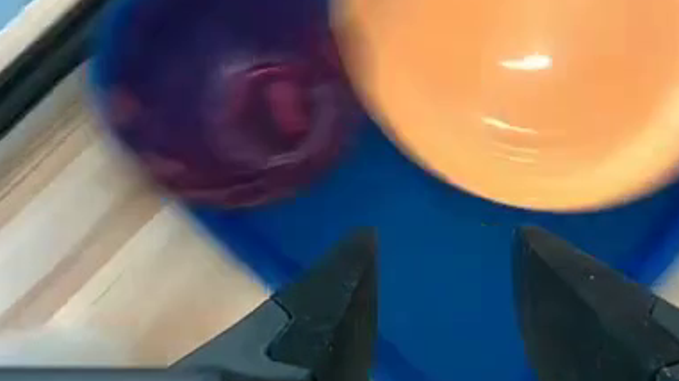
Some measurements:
Query: Range to the spot at pixel [54, 132] in cm? Round it. Format: JSON
Result: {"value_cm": 35}
Query: Estimate depth: the spot at pixel [430, 137]. Answer in cm. Round it. Format: JSON
Result: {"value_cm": 33}
Query: Depth estimate for the spot at pixel [401, 164], please. Answer in cm. Round it. Format: JSON
Result: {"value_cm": 36}
Query: Camera-to-spot at pixel [118, 283] range in cm? Round it. Format: JSON
Result: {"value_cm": 36}
Query: dist the spot at pixel [553, 40] to the spot at pixel [401, 164] in cm? Round it. Format: JSON
Result: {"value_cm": 13}
Query: How far would I have to move to get from the spot at pixel [118, 283] to the spot at pixel [54, 132] in a straight line in cm? Round it. Format: JSON
Result: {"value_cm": 10}
Query: What's the depth of the spot at pixel [629, 36] in this frame in cm? Round it. Format: JSON
Result: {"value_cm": 35}
